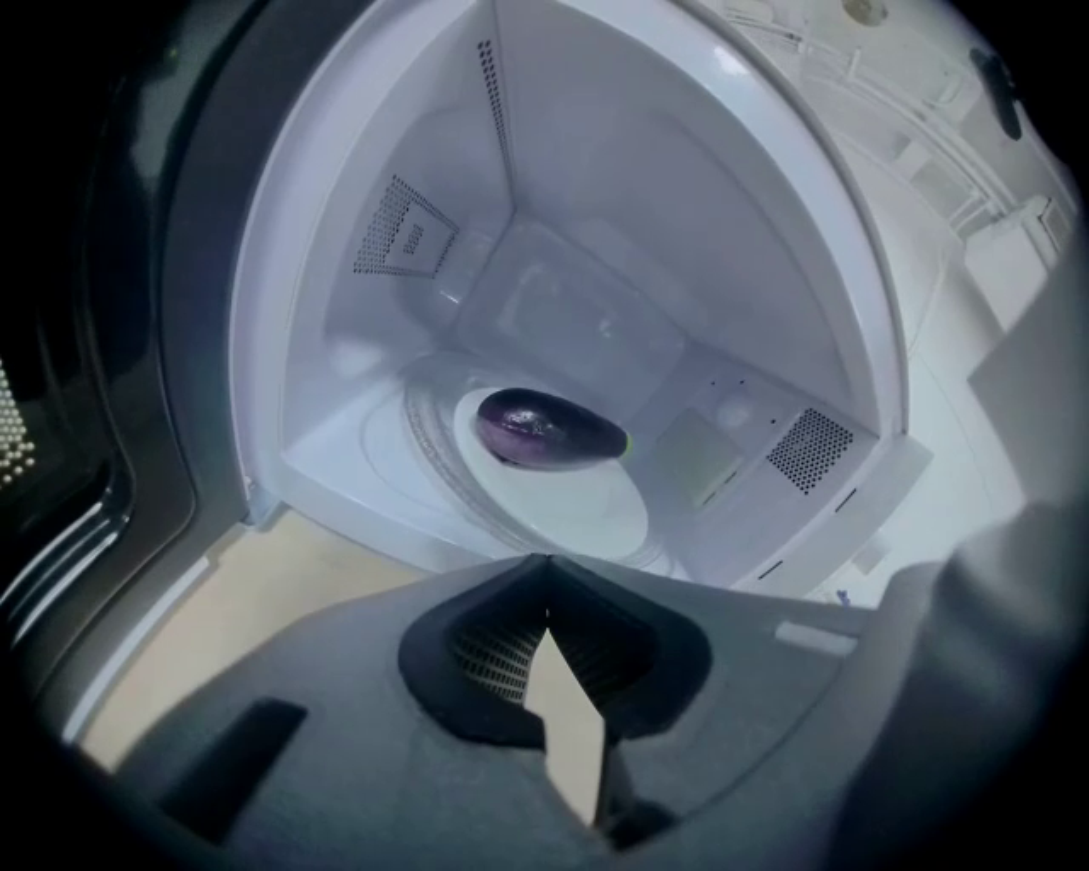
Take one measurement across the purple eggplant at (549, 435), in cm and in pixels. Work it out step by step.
Physical span ~ 4.3 cm
Opposite edges: (539, 470), (561, 398)
Apparent span = sqrt((561 - 539)**2 + (470 - 398)**2) = 75 px
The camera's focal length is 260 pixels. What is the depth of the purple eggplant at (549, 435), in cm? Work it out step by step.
Distance from the camera = focal length * physical span / apparent span = 260 * 4.3 / 75 = 14.9 cm
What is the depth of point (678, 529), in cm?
20.5
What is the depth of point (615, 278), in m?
0.275
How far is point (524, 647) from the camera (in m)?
0.084
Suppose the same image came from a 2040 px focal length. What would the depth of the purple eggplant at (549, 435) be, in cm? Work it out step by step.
Distance from the camera = focal length * physical span / apparent span = 2040 * 4.3 / 75 = 117.0 cm
